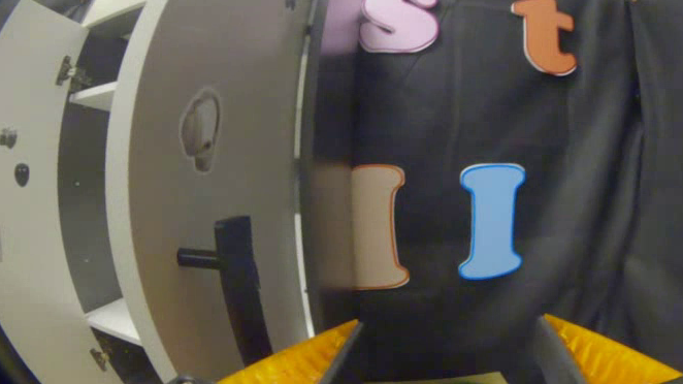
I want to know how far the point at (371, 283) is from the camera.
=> 72.0 centimeters.
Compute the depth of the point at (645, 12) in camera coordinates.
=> 53.9 centimeters.
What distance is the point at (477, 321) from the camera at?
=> 71.0 centimeters.
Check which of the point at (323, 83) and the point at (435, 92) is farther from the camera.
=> The point at (435, 92).
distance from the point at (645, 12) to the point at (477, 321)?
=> 117.2 centimeters.
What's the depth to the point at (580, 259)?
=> 65.1 centimeters.
